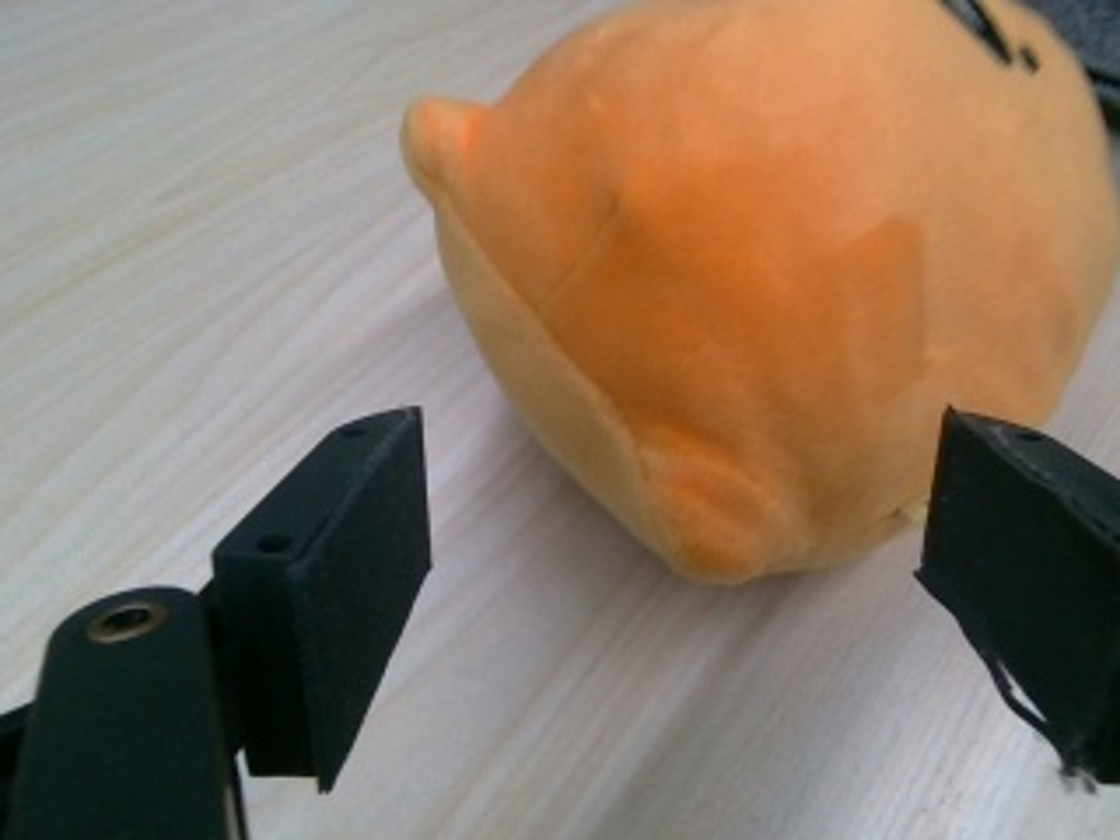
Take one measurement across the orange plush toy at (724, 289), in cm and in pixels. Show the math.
Actual size ≈ 13.1 cm
Opposite edges: (505, 389), (1101, 119)
Size in pixels = √((1101 − 505)² + (389 − 119)²) = 654 px
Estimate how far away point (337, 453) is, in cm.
8.5
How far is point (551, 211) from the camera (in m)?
0.13
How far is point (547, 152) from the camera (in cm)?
13.3
